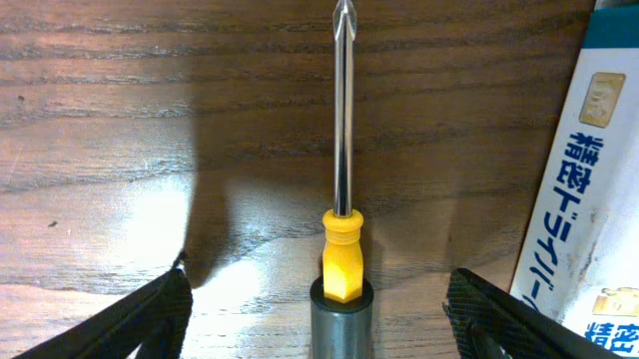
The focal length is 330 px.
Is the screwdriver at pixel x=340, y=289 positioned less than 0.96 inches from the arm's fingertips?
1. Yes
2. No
1.
